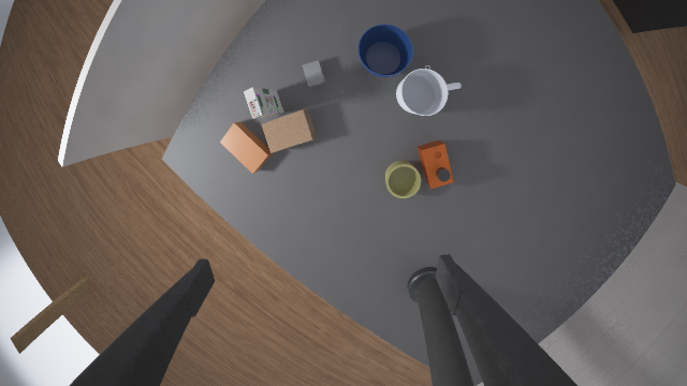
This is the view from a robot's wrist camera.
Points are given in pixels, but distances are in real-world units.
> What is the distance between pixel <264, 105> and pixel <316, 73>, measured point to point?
110 millimeters
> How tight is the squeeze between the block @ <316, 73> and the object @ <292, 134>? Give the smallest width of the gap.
40 millimeters
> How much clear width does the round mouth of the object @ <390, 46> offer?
80 millimeters
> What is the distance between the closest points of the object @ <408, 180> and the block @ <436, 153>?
12 millimeters
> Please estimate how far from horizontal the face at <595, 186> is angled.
0 deg
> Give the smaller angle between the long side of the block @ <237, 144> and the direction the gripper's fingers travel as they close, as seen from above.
45 deg
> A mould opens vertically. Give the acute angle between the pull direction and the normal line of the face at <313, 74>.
0 deg
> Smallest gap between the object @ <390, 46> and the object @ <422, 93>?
9 millimeters
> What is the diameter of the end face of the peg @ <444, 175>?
21 millimeters
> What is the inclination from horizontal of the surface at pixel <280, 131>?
0 deg
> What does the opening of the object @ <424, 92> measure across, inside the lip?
68 millimeters
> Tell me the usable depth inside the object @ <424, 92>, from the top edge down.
80 millimeters
